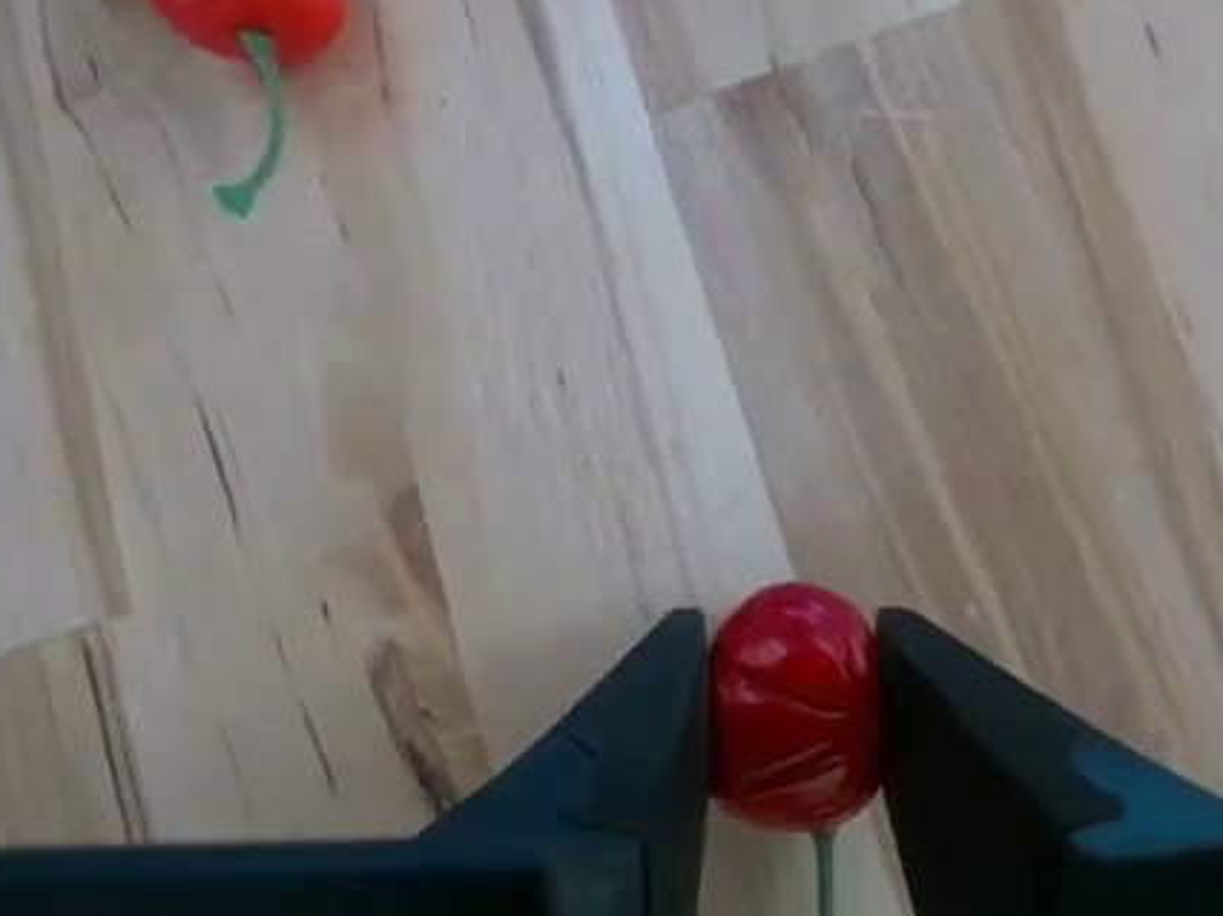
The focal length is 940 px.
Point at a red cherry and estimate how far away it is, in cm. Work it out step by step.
Pixel: (793, 644)
Opposite edges: (796, 584), (796, 831)
Apparent size = 831 − 584 = 247 px
Actual size ≈ 2.5 cm
Depth = focal length × actual size ÷ apparent size = 940 × 2.5 ÷ 247 = 9.5 cm
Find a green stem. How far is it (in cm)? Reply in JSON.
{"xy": [239, 190], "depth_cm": 13.1}
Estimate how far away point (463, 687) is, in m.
0.117
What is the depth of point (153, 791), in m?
0.121
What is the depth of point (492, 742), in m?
0.116
